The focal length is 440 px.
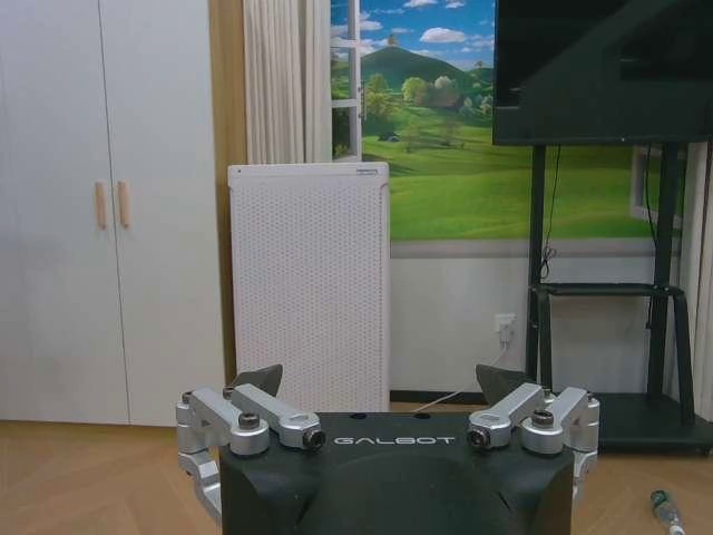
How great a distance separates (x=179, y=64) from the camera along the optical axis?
5.043ft

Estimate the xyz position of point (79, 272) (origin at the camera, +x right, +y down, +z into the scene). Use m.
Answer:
(-1.075, -0.008, 1.684)

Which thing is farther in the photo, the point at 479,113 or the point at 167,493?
the point at 479,113

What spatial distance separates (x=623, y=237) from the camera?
1926mm

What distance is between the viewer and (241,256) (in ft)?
5.141

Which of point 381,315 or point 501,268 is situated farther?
point 501,268

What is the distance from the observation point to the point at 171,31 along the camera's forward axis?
1.528 meters

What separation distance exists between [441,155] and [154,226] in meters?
1.226

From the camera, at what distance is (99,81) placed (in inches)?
62.01

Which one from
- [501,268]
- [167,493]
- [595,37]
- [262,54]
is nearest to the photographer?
[167,493]

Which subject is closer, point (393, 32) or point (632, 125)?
point (632, 125)

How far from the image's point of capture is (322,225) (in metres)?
1.523

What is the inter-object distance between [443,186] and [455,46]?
59.8 cm

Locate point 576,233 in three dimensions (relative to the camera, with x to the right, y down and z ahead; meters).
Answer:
(0.967, -0.183, 1.945)

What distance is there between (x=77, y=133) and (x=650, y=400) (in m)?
2.550

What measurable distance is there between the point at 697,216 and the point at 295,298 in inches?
64.20

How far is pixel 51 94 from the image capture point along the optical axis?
1.599 metres

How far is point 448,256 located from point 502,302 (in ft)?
1.079

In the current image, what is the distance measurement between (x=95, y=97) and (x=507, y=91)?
4.979 ft

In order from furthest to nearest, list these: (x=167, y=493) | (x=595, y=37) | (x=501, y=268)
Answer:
(x=501, y=268), (x=595, y=37), (x=167, y=493)

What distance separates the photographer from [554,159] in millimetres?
1904

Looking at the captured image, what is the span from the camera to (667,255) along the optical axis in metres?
1.802

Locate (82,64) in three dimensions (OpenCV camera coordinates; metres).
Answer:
(-0.994, -0.760, 1.573)
